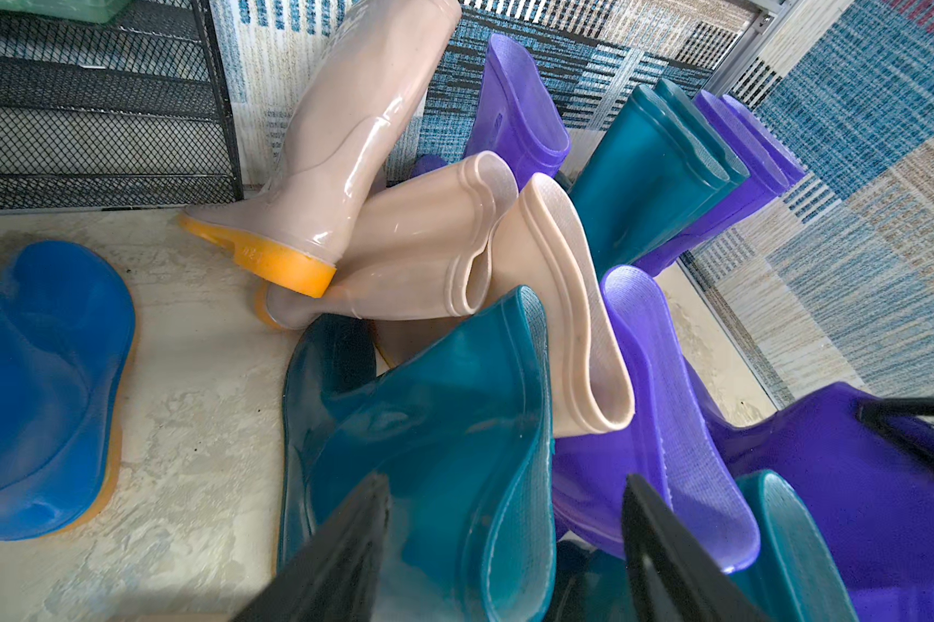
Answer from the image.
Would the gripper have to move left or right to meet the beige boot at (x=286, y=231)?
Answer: Left.
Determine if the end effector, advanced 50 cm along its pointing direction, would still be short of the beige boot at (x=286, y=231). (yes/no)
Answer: No.
